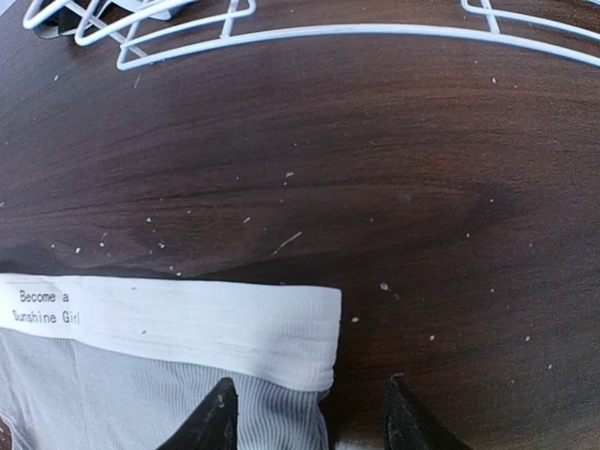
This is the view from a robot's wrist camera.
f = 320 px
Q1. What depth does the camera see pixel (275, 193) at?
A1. 125 mm

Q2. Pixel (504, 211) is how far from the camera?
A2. 105 mm

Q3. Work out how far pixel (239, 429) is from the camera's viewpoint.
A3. 108 mm

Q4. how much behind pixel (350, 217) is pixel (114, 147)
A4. 32 mm

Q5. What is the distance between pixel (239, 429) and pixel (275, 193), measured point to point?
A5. 98 mm

